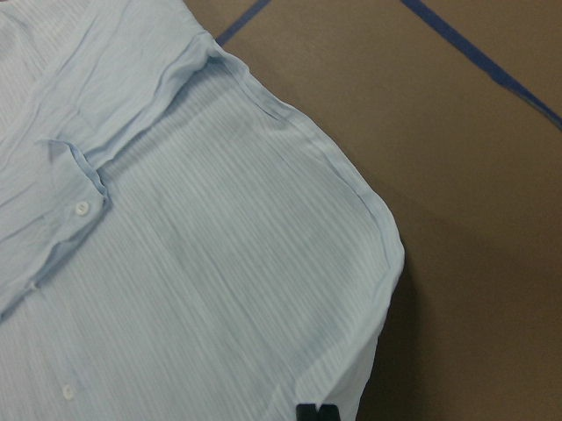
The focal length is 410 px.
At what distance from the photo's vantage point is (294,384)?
0.277 meters

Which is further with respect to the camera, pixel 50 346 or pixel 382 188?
pixel 50 346

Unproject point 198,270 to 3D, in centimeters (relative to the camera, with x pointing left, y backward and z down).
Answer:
(6.6, -32.2, 4.9)

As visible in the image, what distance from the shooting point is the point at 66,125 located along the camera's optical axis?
392 mm

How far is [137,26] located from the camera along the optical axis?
1.270 ft

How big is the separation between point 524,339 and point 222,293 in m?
0.204

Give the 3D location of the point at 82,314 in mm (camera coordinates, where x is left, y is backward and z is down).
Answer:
(170, -345, 90)

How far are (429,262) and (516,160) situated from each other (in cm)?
8.9

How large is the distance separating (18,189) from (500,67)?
43.1 centimetres

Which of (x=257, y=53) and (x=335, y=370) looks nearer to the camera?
(x=335, y=370)

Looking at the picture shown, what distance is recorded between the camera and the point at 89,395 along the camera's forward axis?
32.7 centimetres

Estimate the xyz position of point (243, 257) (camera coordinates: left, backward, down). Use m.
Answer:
(0.030, -0.312, 0.037)

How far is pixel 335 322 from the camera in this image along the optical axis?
0.281m

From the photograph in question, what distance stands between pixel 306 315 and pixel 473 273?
0.377 feet

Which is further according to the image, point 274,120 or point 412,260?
point 274,120

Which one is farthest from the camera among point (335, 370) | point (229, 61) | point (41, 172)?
point (41, 172)

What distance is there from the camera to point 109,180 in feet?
1.181

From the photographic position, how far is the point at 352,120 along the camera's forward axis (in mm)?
310

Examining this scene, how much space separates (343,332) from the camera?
0.279 meters

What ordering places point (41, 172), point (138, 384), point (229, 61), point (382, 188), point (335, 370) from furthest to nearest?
point (41, 172) → point (229, 61) → point (138, 384) → point (382, 188) → point (335, 370)

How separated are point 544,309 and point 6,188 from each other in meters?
0.465

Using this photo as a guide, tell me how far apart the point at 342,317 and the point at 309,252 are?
52mm

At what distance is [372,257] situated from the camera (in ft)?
0.934
